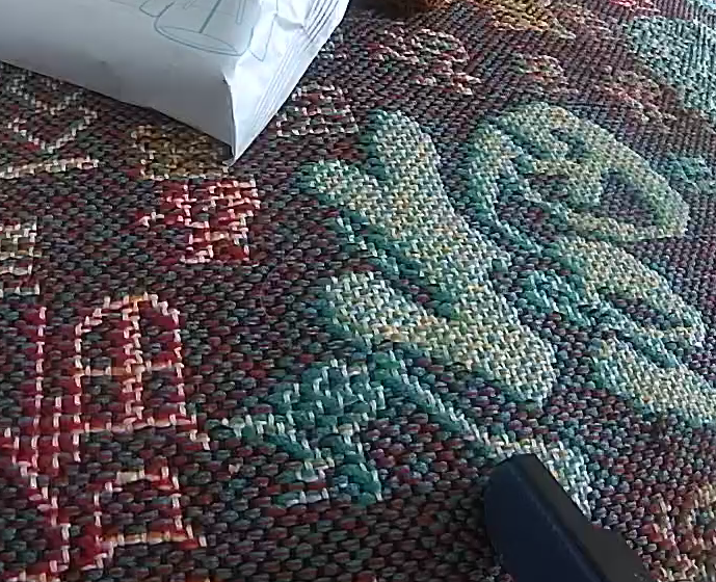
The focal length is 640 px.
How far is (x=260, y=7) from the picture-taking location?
156mm

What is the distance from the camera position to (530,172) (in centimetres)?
18.2

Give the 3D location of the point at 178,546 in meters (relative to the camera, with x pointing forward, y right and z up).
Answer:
(0.106, -0.030, -0.046)

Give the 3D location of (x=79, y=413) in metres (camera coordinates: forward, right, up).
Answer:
(0.115, -0.054, -0.024)

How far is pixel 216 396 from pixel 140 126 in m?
0.083

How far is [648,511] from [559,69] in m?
0.158

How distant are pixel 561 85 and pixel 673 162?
48 millimetres

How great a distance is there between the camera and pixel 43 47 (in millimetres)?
157

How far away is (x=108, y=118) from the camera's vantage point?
163 mm

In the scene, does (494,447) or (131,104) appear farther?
(131,104)

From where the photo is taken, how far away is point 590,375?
0.145m

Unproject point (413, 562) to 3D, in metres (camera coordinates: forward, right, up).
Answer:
(0.112, 0.012, -0.050)

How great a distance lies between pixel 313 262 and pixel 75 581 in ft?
0.281

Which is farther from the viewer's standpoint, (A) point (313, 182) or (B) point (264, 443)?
(A) point (313, 182)

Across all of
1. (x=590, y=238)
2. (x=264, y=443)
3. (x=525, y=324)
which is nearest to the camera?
(x=264, y=443)

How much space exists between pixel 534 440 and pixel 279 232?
0.247 feet

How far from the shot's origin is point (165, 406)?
0.120m

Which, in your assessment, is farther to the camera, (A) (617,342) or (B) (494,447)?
(A) (617,342)

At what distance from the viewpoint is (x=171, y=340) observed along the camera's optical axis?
12.9cm

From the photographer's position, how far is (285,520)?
0.113 meters

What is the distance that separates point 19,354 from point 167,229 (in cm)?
4.6

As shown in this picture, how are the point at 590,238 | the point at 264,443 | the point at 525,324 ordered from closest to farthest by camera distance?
the point at 264,443
the point at 525,324
the point at 590,238

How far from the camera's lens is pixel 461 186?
172mm
